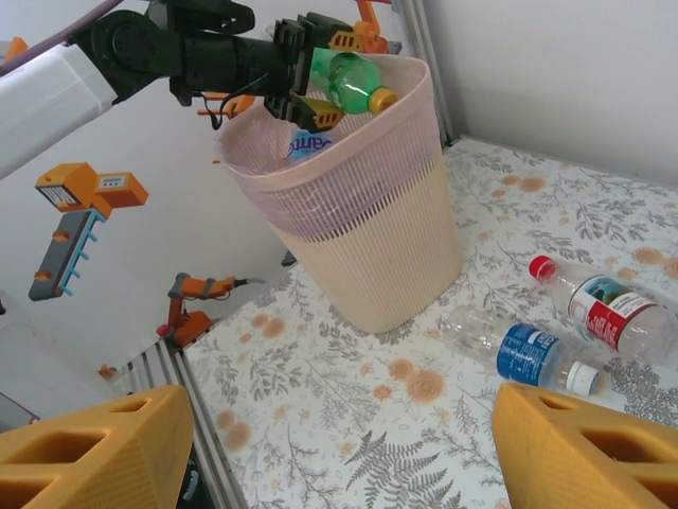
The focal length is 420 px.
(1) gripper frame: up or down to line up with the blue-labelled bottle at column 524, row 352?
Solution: You'd move down.
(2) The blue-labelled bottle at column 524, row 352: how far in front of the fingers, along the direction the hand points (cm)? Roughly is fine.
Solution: 28 cm or so.
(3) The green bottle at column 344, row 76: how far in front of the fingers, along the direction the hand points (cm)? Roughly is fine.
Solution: 44 cm or so.
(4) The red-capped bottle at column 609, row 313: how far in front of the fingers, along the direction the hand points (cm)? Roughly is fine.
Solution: 29 cm or so.
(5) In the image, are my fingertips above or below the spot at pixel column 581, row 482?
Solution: In the image, the fingertips are above the spot at pixel column 581, row 482.
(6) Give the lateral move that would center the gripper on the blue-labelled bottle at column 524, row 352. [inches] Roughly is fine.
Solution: My estimate is 8 in to the right.
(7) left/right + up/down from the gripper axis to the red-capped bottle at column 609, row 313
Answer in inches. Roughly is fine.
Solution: It's 11 in to the right and 7 in down in the gripper's frame.
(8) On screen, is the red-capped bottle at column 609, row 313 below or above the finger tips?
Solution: The red-capped bottle at column 609, row 313 appears above the finger tips in the photo.
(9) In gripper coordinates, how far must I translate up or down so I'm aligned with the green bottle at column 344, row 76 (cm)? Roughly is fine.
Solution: For the arm to point straight at the green bottle at column 344, row 76, its up/down shift in the tool frame is 4 cm up.
